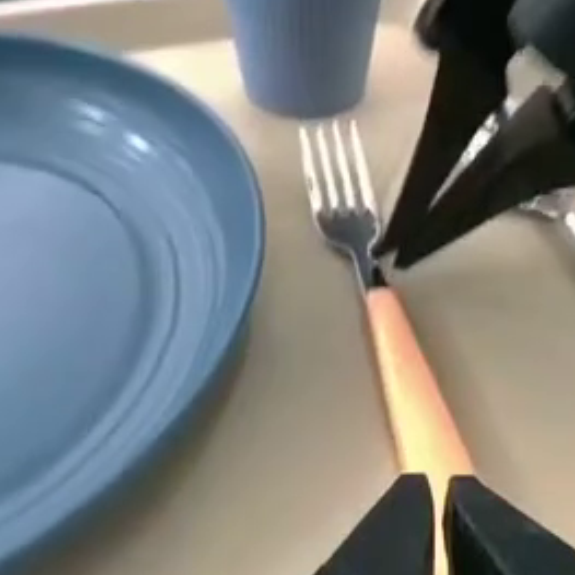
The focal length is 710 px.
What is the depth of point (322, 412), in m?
0.219
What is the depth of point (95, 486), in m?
0.165
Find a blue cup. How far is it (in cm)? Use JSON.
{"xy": [302, 20], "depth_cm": 27.1}
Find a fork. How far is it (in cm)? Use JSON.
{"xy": [433, 453], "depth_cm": 19.3}
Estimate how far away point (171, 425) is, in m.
0.170
